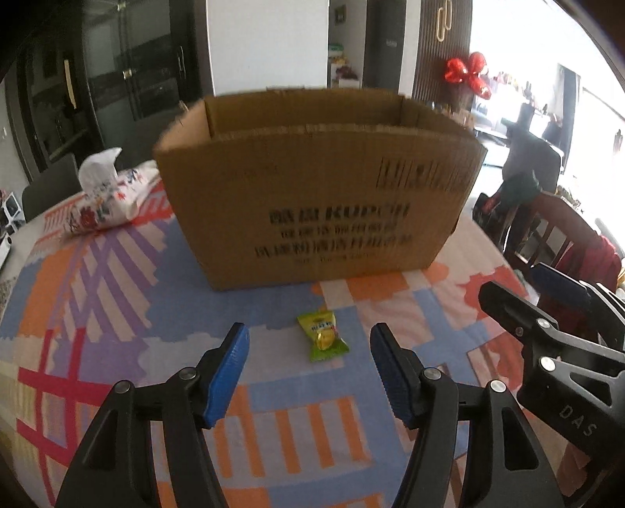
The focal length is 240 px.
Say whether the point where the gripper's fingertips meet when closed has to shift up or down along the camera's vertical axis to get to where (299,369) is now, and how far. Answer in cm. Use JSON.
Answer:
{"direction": "down", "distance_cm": 4.8}

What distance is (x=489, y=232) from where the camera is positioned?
1.346ft

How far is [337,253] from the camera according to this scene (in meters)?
0.201

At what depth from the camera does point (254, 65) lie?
86.5 centimetres

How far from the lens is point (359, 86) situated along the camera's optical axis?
8.661 ft

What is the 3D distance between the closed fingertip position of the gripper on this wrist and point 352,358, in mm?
76

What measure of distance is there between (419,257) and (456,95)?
103.30 inches

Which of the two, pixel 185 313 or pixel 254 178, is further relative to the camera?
pixel 185 313

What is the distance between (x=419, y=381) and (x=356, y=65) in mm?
3844

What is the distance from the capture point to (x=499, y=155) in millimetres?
1995

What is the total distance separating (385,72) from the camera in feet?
6.973

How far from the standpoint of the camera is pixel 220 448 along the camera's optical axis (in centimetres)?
13.3

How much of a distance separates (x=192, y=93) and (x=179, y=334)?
136.1cm

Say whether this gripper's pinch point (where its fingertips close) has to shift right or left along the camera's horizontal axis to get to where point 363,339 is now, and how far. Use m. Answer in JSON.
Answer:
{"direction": "right", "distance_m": 0.046}

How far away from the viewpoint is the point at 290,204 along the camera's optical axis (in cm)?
15.3

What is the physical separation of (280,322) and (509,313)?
6.86 inches

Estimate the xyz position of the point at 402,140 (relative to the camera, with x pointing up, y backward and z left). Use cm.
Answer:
(7.5, -12.1, -5.5)

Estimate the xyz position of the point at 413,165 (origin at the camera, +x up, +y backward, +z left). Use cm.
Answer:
(6.5, -13.7, -6.8)

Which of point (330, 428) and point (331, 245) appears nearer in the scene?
point (330, 428)

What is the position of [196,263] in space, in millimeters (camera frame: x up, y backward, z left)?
(2, -249, 126)

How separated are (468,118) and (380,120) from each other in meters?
2.504

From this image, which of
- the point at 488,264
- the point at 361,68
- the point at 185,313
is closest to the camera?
the point at 185,313

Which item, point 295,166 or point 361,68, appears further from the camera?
point 361,68

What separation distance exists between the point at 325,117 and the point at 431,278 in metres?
0.212

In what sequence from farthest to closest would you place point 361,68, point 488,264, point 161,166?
point 361,68, point 488,264, point 161,166

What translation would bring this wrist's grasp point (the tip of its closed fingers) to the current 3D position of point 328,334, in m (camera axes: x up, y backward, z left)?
(-0.020, -0.055, -0.015)

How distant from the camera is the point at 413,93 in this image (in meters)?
1.749
